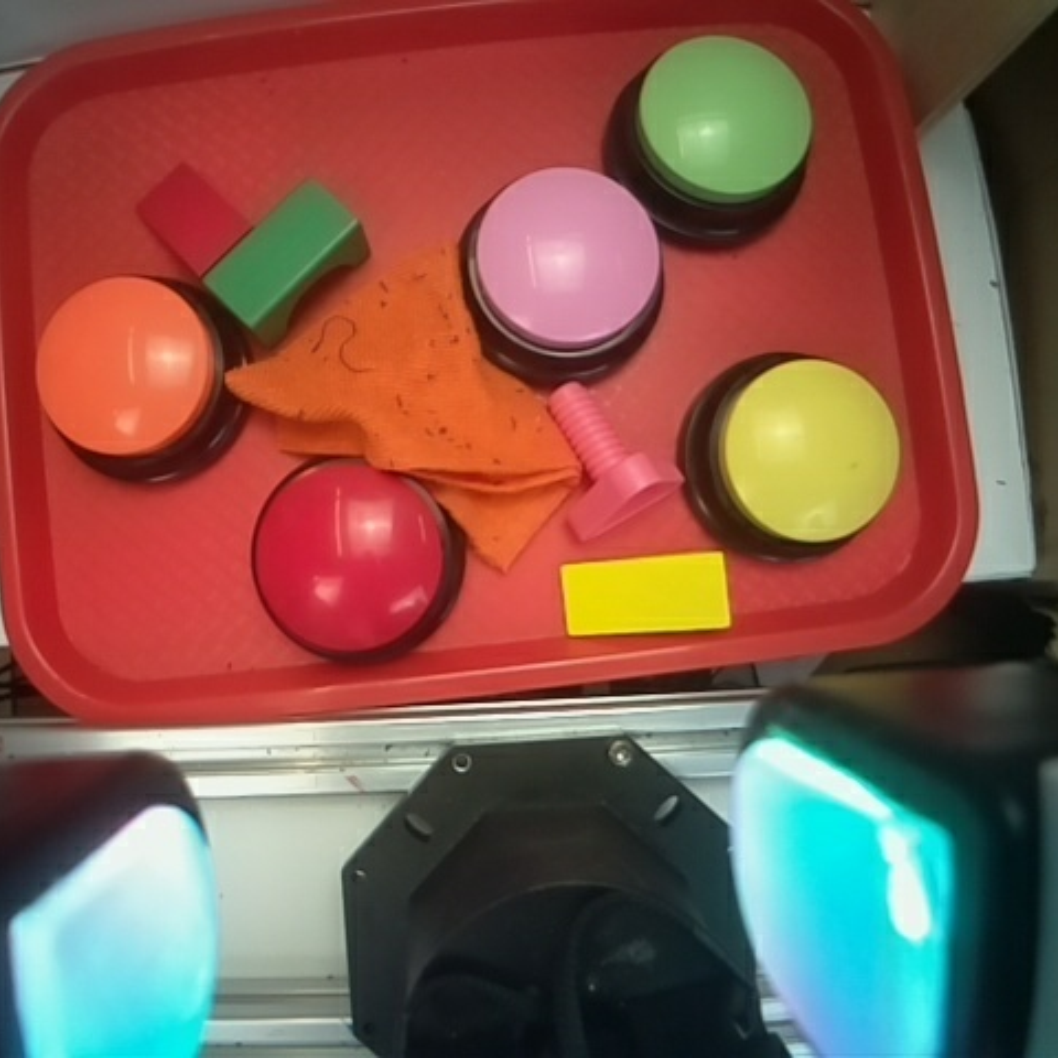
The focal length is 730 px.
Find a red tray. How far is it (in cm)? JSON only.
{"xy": [415, 109], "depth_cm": 31.1}
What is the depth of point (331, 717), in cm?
28.8
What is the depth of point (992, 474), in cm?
31.5
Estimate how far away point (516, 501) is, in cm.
29.2
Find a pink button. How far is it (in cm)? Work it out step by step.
Pixel: (567, 243)
Edge pixels: (501, 192), (632, 323)
Apparent size = √((632 - 501)² + (323 - 192)²) = 185 px
Actual size ≈ 7.1 cm
Distance = focal length · actual size / apparent size = 730 · 7.1 / 185 = 28.0 cm
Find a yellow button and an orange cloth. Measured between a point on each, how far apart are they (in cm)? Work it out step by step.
Yellow button: at (807, 452), depth ≈ 27.3 cm
Orange cloth: at (391, 384), depth ≈ 27.5 cm
Gap across the image ≈ 16.0 cm
Depth gap = 27.5 - 27.3 = 0.2 cm
Distance = √(gap across the image² + depth gap²) = √(16.0² + 0.2²) = 16.0 cm
